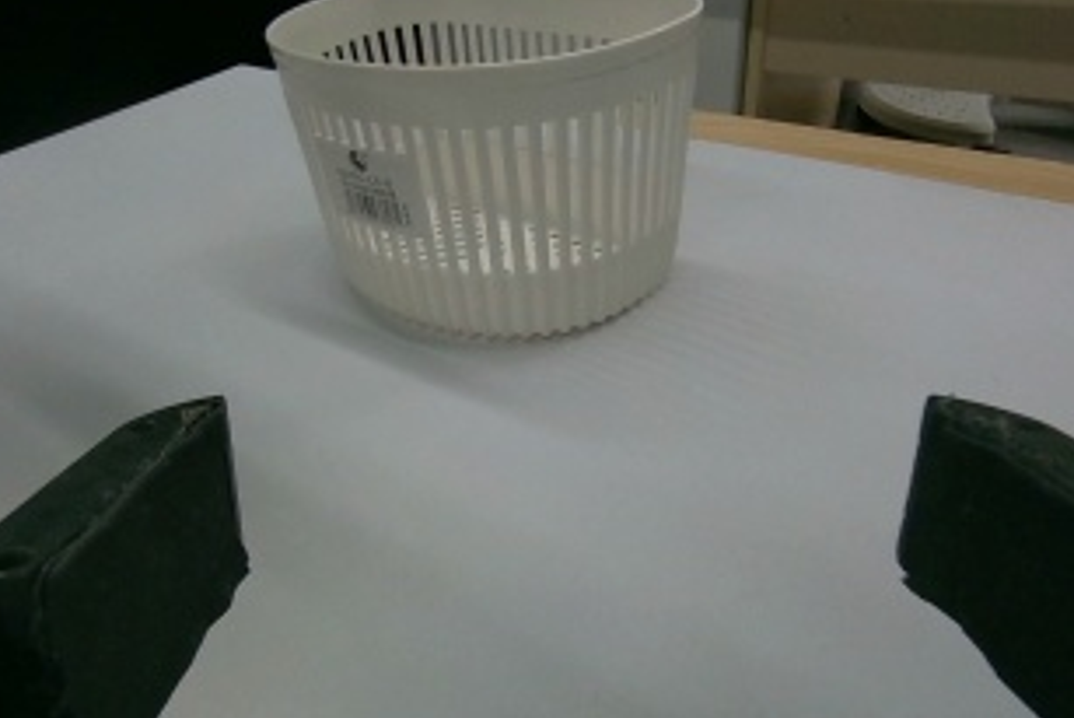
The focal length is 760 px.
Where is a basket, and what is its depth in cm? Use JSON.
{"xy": [498, 159], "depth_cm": 24.1}
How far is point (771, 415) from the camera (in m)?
0.240
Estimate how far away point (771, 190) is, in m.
0.363
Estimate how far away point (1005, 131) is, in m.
1.752
